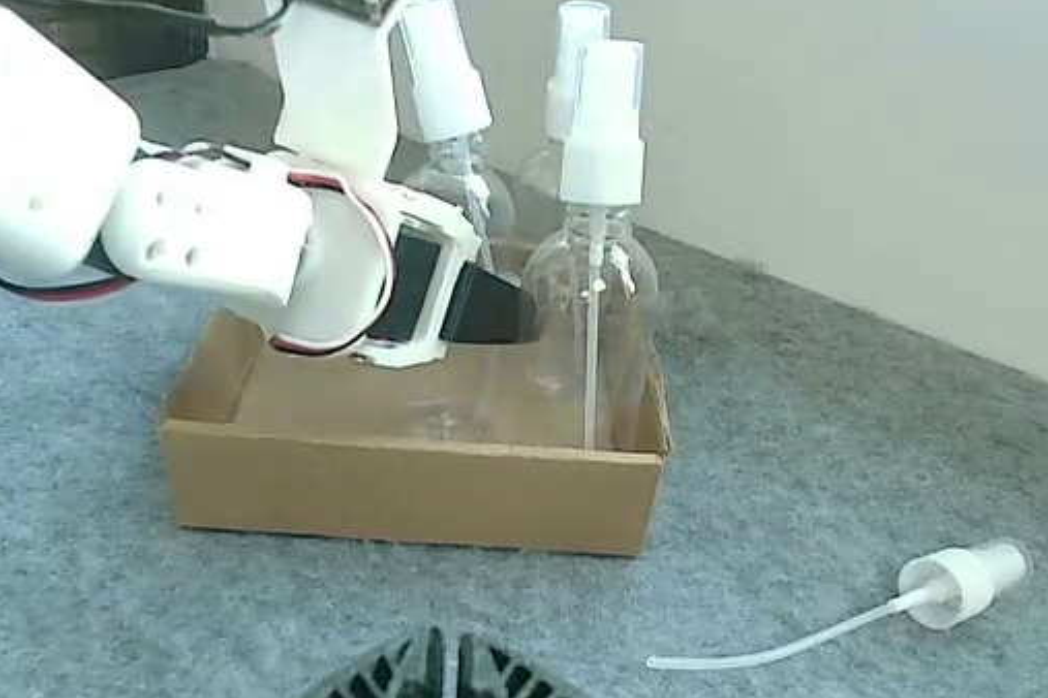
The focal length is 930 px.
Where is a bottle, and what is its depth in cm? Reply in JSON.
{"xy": [588, 281], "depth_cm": 26.8}
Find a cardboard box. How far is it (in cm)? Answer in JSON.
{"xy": [286, 447], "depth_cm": 27.5}
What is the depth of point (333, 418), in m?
0.351
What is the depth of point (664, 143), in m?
0.496
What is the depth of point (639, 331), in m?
0.279
